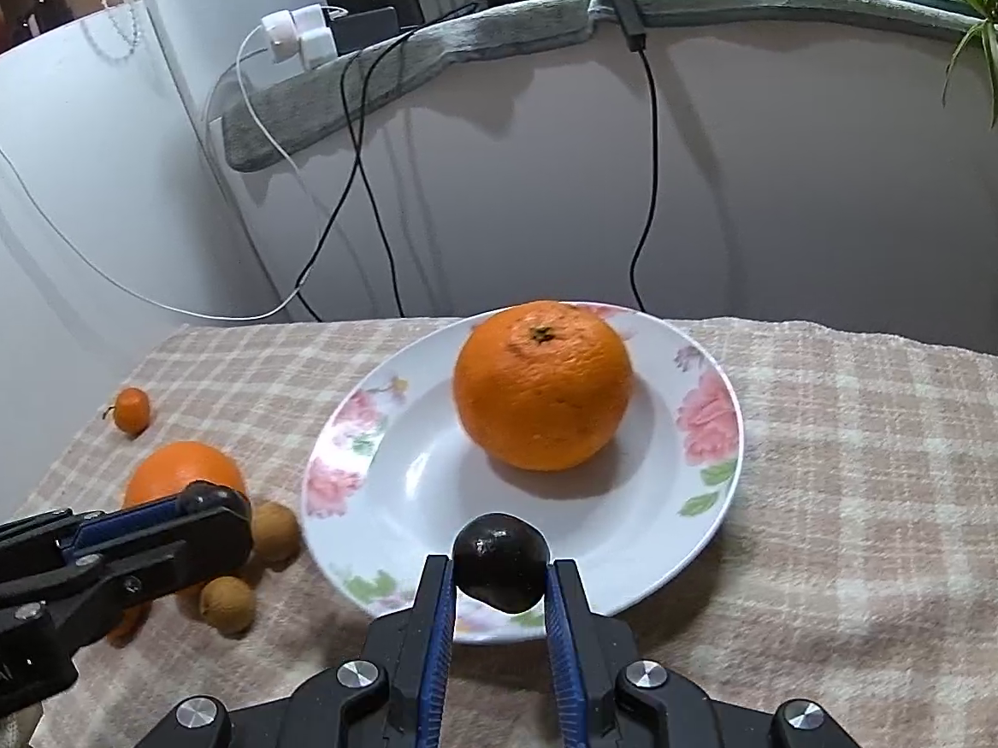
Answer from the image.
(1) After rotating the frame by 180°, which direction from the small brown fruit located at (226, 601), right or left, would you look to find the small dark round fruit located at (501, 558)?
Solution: Left
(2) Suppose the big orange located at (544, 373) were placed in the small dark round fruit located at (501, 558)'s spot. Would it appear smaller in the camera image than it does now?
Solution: No
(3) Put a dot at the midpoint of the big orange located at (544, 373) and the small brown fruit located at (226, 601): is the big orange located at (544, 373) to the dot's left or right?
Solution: Right
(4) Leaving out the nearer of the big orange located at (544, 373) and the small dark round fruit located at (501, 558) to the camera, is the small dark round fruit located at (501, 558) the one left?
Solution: No
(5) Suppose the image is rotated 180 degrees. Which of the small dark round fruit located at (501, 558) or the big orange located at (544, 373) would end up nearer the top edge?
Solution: The small dark round fruit
